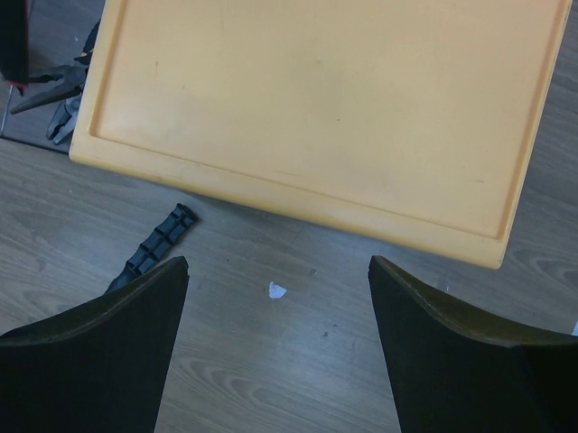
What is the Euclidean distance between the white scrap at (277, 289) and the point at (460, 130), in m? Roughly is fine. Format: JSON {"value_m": 0.21}
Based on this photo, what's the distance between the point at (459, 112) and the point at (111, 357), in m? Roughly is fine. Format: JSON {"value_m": 0.18}
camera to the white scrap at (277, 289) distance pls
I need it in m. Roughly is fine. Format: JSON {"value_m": 0.33}
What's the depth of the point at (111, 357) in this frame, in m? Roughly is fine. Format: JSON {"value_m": 0.09}
